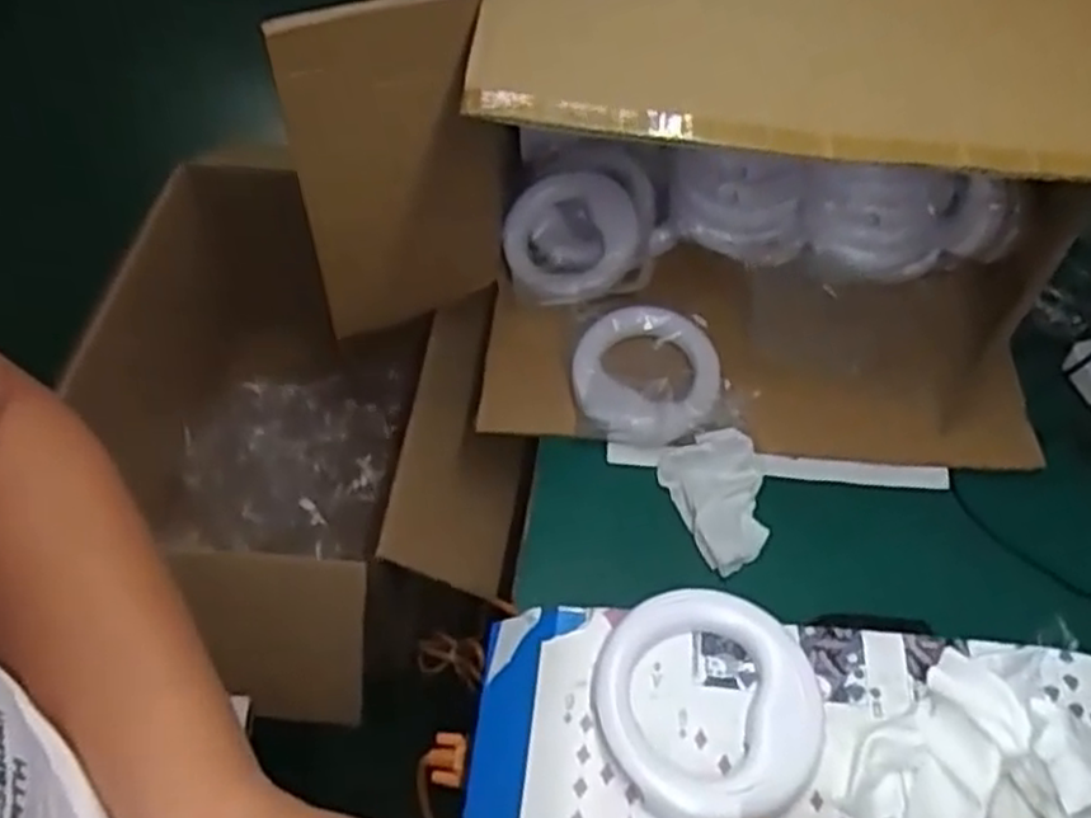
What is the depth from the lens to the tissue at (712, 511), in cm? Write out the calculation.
Edges: (694, 437), (749, 563)
True span across the view ≈ 11.7 cm
Span in pixels = sqrt((749 - 694)^2 + (563 - 437)^2) = 137 px
Focal length ≈ 940 px
Distance = focal length * true span / span in pixels = 940 * 11.7 / 137 = 80.3 cm
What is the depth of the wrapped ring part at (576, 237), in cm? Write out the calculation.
Edges: (502, 237), (648, 237)
True span across the view ≈ 14.4 cm
Span in pixels = 648 - 502 = 146 px
Distance = focal length * true span / span in pixels = 940 * 14.4 / 146 = 92.7 cm
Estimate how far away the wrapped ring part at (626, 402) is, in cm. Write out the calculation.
Edges: (570, 377), (721, 377)
True span across the view ≈ 13.8 cm
Span in pixels = 721 - 570 = 151 px
Distance = focal length * true span / span in pixels = 940 * 13.8 / 151 = 85.9 cm
